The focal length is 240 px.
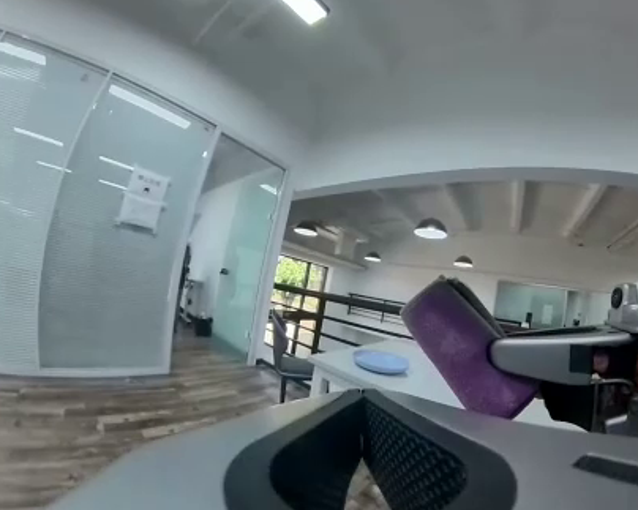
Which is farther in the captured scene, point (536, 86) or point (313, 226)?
point (313, 226)

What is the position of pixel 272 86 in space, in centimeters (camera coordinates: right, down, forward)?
(-60.1, -200.6, 256.6)

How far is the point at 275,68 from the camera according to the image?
2.543m

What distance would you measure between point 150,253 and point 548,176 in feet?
10.729

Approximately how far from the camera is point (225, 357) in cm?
268.9

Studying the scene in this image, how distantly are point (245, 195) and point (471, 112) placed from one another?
292.1 centimetres

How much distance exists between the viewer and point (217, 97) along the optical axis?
214.8 centimetres

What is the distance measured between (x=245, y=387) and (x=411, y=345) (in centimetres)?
158.6

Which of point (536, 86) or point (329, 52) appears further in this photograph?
point (329, 52)

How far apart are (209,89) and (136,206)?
131.2 centimetres

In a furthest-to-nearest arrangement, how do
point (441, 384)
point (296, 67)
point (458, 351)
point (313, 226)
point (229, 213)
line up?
point (313, 226)
point (229, 213)
point (296, 67)
point (441, 384)
point (458, 351)

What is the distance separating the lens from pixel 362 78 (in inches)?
107.54

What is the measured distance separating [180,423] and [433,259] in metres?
6.809

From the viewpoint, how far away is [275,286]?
2923mm

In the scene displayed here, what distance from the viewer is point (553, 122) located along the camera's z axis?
1.215m

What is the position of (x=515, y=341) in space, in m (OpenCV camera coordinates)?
(0.142, 0.063, 0.132)

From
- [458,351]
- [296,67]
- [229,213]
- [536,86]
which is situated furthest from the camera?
[229,213]

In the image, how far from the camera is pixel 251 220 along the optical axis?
3113mm

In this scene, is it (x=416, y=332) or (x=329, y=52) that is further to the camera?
(x=329, y=52)

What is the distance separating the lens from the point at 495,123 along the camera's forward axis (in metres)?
1.548

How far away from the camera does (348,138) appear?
8.700 ft

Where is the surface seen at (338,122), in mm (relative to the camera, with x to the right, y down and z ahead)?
(213, -1693, 2849)

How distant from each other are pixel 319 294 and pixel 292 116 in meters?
2.228
